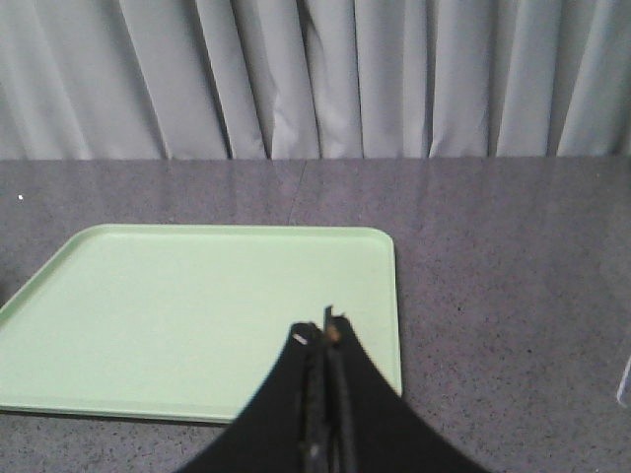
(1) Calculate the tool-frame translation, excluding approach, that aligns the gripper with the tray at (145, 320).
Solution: left 0.162 m; down 0.174 m
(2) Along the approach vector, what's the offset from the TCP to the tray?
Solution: approximately 0.298 m
